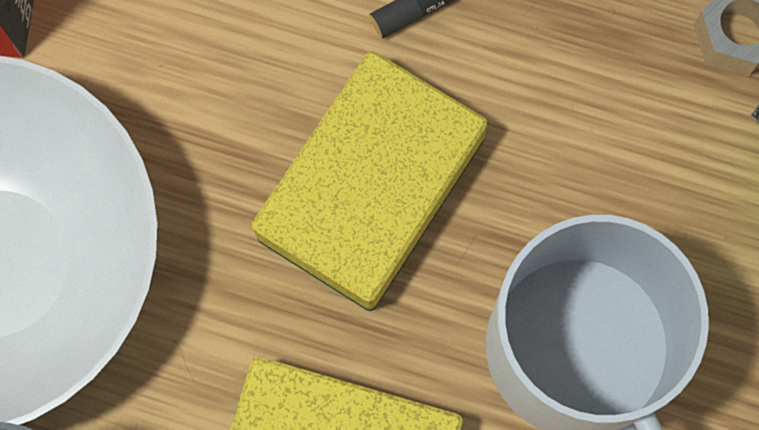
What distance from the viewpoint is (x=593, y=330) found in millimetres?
684

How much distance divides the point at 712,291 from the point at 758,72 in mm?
117

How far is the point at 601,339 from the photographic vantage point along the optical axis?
0.683 m

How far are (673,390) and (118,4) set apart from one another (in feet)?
1.130

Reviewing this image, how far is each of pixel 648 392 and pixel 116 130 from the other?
0.281m

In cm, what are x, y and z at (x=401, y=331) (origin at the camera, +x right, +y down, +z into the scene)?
(1.1, 5.7, 69.0)

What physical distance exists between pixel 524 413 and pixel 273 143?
7.26 inches

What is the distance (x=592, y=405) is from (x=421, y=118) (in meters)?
0.160

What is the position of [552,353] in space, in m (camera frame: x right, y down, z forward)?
(0.083, 0.067, 0.682)

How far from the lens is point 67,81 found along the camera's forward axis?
66.2 centimetres

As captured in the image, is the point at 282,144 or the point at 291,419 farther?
the point at 282,144

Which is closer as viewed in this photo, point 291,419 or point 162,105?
point 291,419

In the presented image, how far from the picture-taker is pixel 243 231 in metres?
0.702

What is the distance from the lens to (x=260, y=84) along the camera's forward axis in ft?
2.363

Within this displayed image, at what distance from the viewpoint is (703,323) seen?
60.2cm

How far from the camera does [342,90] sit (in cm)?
68.8

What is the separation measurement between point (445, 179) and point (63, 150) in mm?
188

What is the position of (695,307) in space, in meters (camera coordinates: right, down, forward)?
(0.137, 0.040, 0.611)

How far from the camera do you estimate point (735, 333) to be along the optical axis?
2.255 feet

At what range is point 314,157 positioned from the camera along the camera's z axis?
679 mm
